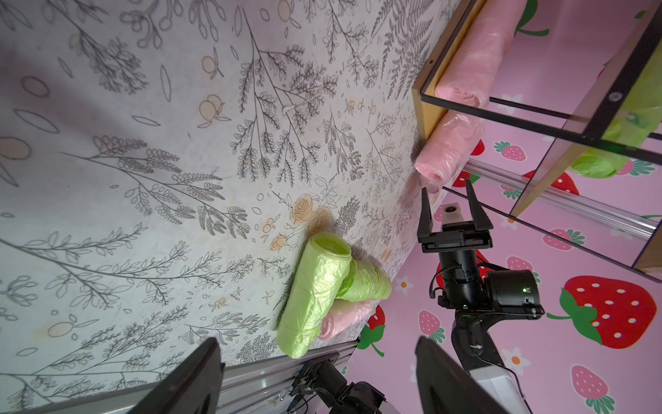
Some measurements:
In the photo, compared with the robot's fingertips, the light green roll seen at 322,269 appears higher.
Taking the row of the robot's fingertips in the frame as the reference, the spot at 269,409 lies below it.
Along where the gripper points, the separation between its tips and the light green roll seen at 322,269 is 125 mm.
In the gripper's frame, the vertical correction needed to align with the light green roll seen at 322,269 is 66 mm down.
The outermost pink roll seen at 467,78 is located 325 mm from the end effector's fingertips.
